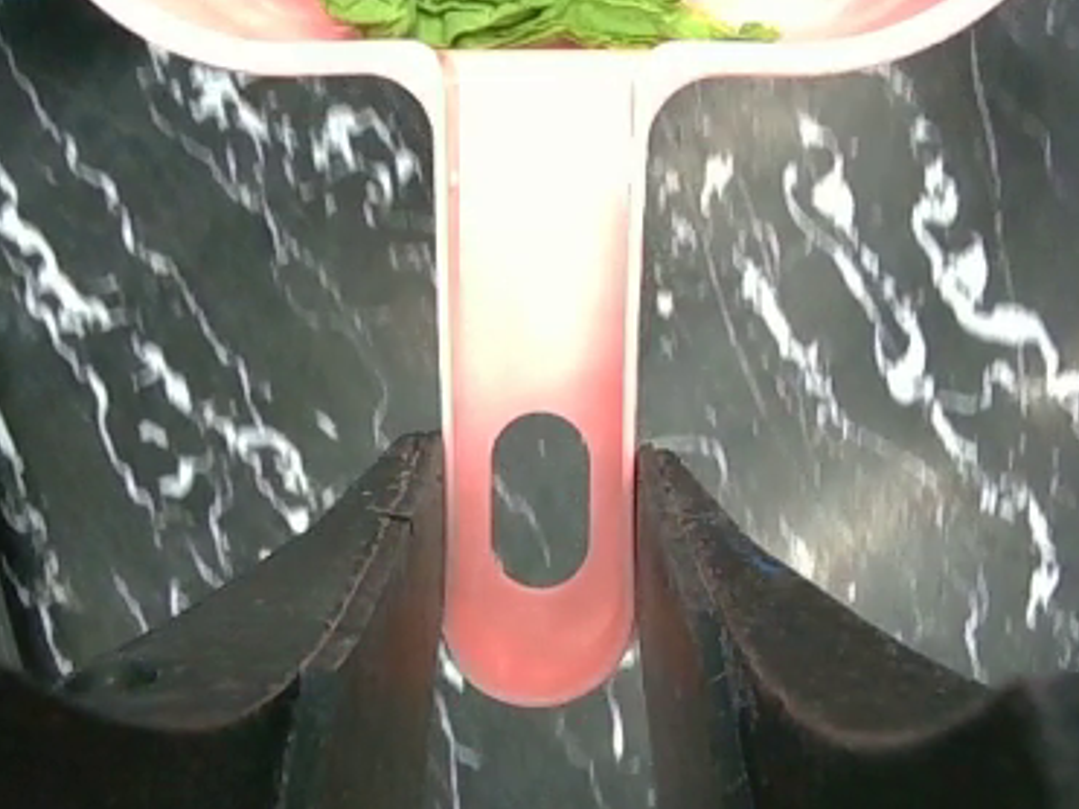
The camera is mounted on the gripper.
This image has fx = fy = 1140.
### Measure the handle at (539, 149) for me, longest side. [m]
0.079

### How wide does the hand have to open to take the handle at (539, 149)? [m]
0.023

